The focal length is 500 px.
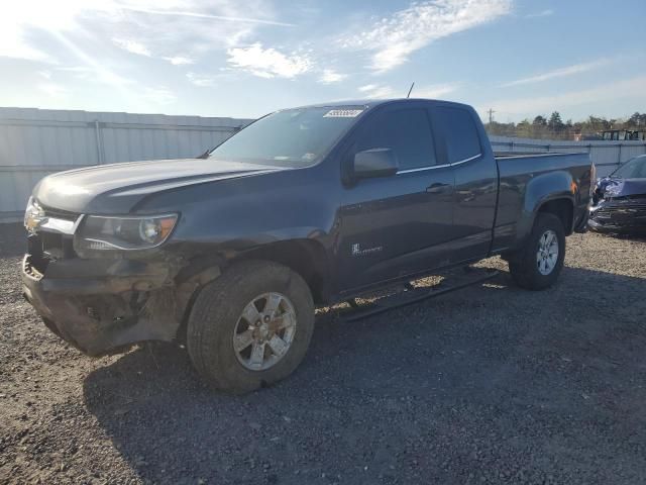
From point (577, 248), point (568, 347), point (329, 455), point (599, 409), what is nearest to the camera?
point (329, 455)

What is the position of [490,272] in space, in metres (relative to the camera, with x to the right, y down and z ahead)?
(1.74, 0.31, 5.25)

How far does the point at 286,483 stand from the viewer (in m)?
2.46

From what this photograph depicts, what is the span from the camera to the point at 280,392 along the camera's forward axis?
3344 millimetres

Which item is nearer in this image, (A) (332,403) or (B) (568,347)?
(A) (332,403)

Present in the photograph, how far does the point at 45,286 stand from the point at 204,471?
52.6 inches

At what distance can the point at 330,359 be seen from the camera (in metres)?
3.89

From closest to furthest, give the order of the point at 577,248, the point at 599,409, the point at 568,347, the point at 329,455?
the point at 329,455 → the point at 599,409 → the point at 568,347 → the point at 577,248

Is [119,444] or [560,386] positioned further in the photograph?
[560,386]

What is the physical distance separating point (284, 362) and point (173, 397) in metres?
0.75

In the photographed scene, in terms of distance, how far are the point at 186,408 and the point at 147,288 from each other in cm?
83

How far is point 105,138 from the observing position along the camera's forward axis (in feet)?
35.3

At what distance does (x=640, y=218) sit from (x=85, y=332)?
903 centimetres

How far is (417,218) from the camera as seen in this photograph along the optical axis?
4090 mm

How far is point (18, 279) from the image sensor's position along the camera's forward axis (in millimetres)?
6027

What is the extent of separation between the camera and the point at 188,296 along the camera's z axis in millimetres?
3021

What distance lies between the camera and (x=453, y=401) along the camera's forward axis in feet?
10.7

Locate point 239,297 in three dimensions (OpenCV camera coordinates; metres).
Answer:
(-0.51, 0.34, 3.09)

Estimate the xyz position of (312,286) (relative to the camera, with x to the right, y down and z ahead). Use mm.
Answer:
(-80, 330, 3777)

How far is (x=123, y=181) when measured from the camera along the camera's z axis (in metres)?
3.12

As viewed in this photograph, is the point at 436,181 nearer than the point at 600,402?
No

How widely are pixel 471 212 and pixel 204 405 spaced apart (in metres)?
2.89

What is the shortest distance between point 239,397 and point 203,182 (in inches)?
54.9
